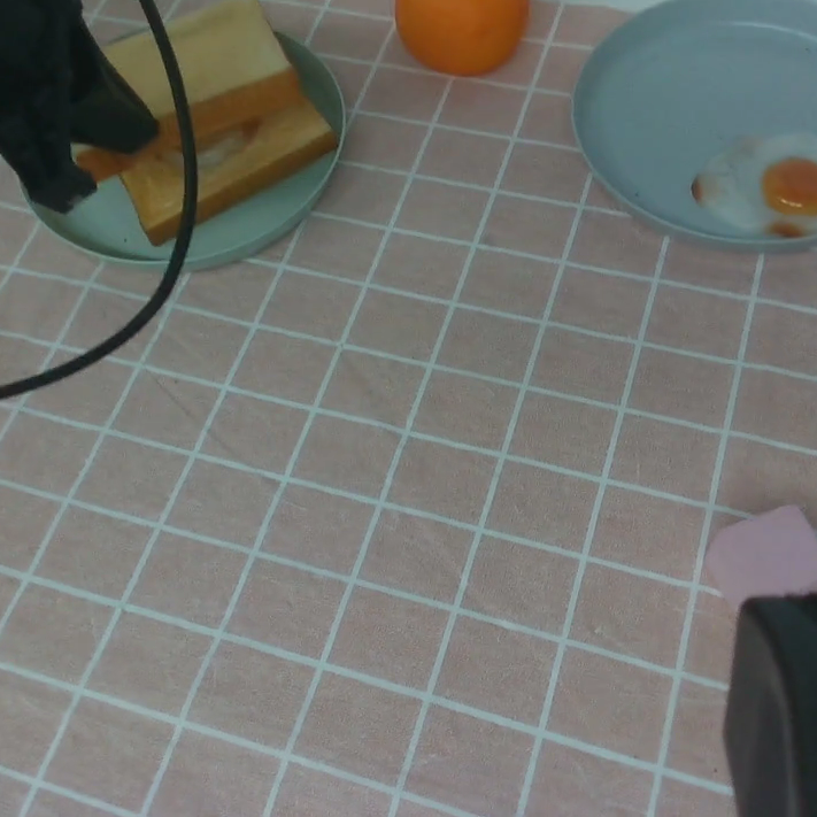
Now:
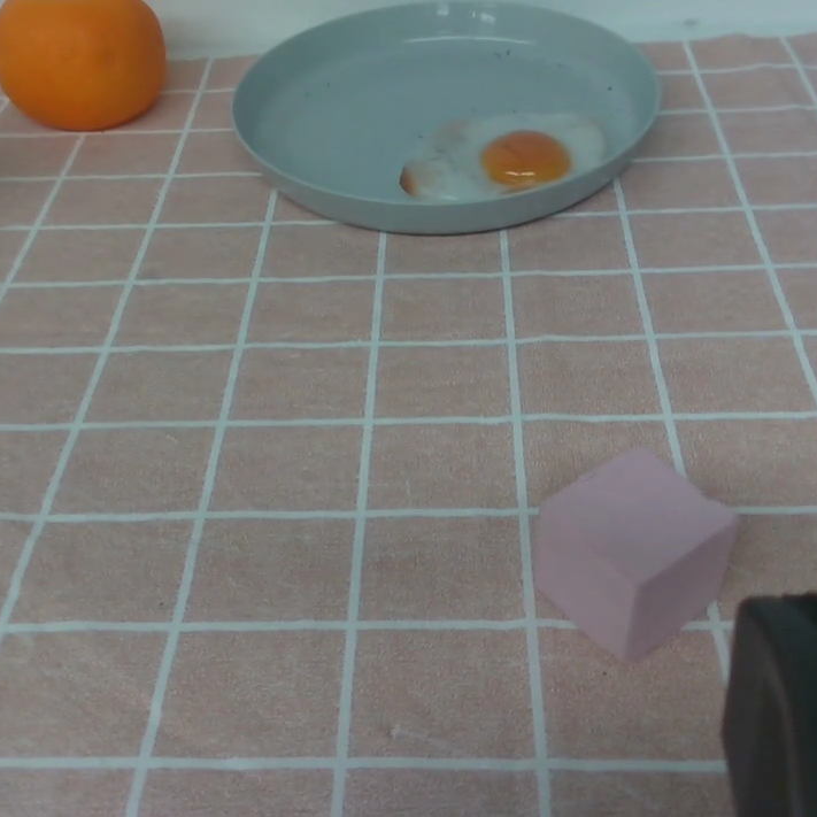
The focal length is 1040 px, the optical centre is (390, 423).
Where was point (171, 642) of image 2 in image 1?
[476, 539]
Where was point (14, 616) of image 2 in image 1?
[388, 497]
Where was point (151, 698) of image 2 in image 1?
[462, 572]
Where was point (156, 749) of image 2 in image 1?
[463, 604]
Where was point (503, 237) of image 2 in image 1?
[760, 261]
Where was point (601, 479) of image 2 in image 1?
[760, 525]
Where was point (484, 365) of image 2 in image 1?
[714, 381]
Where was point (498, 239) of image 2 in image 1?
[755, 262]
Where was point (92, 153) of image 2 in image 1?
[457, 101]
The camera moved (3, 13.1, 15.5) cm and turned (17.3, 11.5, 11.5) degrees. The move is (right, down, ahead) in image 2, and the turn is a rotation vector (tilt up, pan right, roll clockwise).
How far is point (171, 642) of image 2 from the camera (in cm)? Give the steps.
Same point in image 1: (476, 539)
Lens distortion: small
Corrected for the turn = (476, 539) rotated by (-17.3, -11.5, -11.5) degrees = (322, 878)
Shift in y = 878 - 642 = 236 px
Pixels from centre = 878 - 423 = 455 px
Depth = (focal length × move down - pixels from centre × move ahead) / shift = (1040 × 13.1 - 455 × 15.5) / 236 = (13624 - 7052.5) / 236 = 6571.5 / 236 = 27.8 cm
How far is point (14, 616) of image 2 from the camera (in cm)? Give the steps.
Same point in image 1: (388, 497)
Lens distortion: small
Corrected for the turn = (388, 497) rotated by (-17.3, -11.5, -11.5) degrees = (218, 855)
Shift in y = 855 - 616 = 239 px
Pixels from centre = 855 - 423 = 432 px
Depth = (focal length × move down - pixels from centre × move ahead) / shift = (1040 × 13.1 - 432 × 15.5) / 239 = (13624 - 6696) / 239 = 6928 / 239 = 29.0 cm
